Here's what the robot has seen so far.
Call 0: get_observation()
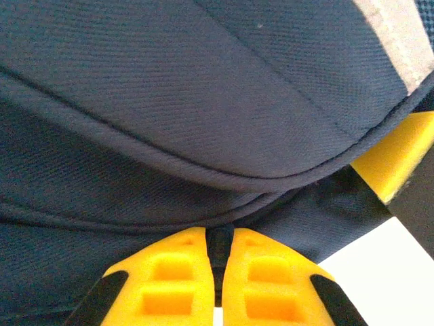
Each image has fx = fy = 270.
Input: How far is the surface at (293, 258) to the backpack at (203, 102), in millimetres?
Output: 46 millimeters.
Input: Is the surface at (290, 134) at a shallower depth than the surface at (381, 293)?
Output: Yes.
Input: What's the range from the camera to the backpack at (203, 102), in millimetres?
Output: 57 millimeters.
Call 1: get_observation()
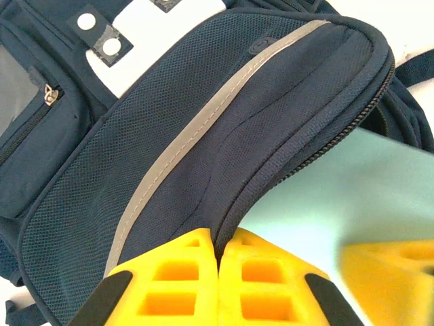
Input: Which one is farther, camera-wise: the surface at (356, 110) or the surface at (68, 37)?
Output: The surface at (68, 37).
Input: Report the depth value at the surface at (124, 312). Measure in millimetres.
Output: 50 millimeters.
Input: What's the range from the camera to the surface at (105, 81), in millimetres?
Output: 161 millimeters.
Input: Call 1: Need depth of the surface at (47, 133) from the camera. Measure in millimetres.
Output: 173 millimeters.
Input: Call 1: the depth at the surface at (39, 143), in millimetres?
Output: 175 millimeters.
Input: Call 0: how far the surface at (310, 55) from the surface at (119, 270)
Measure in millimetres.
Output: 68 millimeters.
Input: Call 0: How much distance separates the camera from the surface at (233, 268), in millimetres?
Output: 66 millimeters.
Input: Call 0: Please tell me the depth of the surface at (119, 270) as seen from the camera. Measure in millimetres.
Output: 64 millimeters.
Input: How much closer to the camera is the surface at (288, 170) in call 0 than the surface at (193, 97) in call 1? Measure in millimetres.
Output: 73 millimeters.
